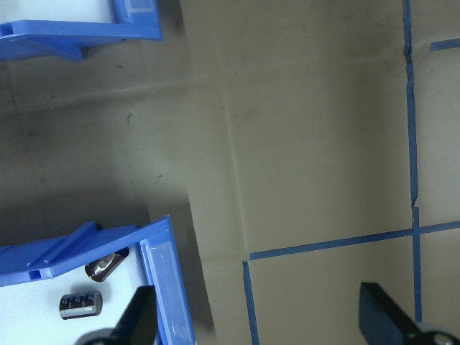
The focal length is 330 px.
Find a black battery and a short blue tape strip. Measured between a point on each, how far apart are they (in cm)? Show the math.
Black battery: pixel (82, 305), depth ≈ 41.4 cm
Short blue tape strip: pixel (246, 276), depth ≈ 46.1 cm
Difference in the image plane ≈ 20.8 cm
Depth difference = 46.1 − 41.4 = 4.7 cm
Straight-line distance = √(difference in the image plane² + depth difference²) = √(20.8² + 4.7²) = 21.3 cm
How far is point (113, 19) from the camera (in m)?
0.382
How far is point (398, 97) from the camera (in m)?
0.422
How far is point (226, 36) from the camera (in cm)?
40.2
